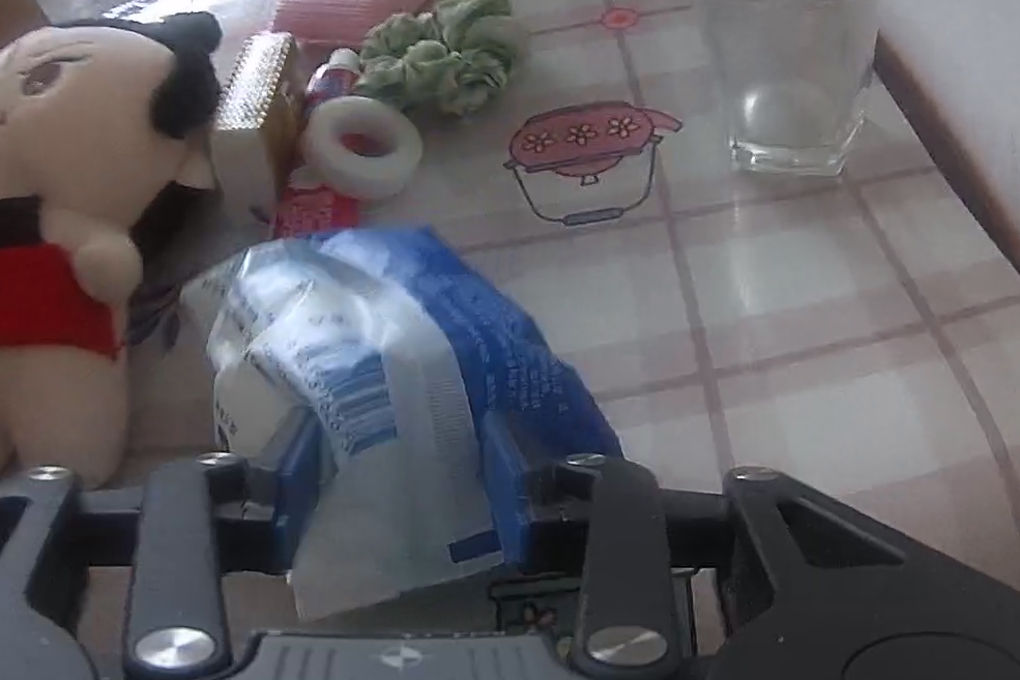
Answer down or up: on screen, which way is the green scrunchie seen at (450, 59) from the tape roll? Up
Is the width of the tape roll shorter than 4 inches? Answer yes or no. Yes
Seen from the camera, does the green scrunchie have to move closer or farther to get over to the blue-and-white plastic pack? Closer
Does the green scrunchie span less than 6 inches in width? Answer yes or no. Yes
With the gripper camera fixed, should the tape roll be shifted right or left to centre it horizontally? Right
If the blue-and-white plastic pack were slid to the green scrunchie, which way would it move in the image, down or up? Up
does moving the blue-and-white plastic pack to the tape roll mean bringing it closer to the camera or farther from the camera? Farther
